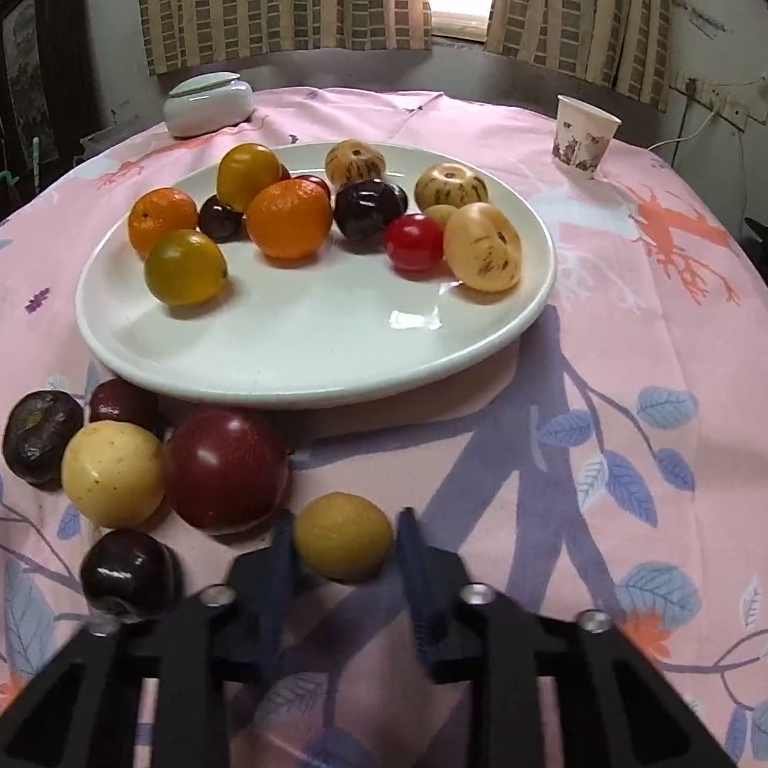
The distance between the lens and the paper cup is 27 centimeters.
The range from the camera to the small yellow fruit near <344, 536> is 10 centimeters.
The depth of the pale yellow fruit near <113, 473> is 10 centimeters.
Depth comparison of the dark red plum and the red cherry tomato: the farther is the red cherry tomato.
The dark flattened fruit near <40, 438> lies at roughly 13 centimeters from the camera.
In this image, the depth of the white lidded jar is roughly 39 centimeters.
